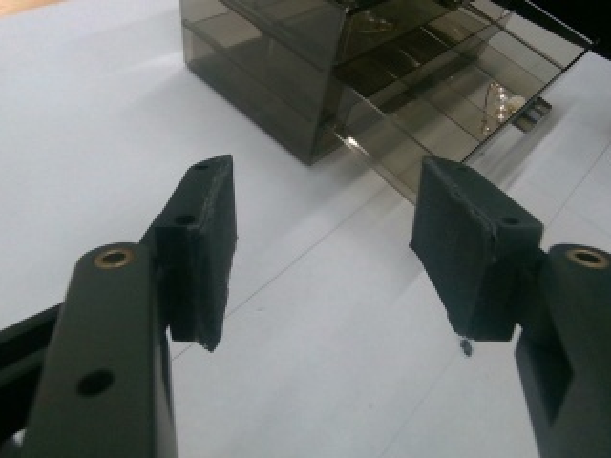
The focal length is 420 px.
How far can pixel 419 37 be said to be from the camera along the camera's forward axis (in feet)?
0.867

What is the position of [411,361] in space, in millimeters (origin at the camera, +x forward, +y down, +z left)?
(203, 65, -52)

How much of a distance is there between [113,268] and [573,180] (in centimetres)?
33.1

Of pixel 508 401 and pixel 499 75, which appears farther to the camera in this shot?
pixel 499 75

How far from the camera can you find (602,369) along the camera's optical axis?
55 millimetres

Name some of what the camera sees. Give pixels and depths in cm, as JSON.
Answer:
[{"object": "drawer", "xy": [457, 90], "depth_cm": 34.9}]

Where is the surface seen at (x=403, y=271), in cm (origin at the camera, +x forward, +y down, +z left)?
(23.3, 2.4, -5.5)

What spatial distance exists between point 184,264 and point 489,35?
0.379 metres

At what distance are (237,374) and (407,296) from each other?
9.8 cm

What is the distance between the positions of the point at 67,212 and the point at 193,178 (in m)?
0.156

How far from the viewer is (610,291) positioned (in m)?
0.069

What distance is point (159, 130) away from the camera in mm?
269

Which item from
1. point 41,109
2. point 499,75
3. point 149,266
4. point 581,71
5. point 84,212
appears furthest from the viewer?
point 581,71

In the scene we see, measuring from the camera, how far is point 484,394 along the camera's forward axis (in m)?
0.200

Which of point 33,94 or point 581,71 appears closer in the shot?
point 33,94

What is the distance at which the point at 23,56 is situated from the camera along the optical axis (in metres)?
0.290

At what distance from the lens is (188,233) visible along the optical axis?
8.0cm

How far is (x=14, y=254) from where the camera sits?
20.2 cm
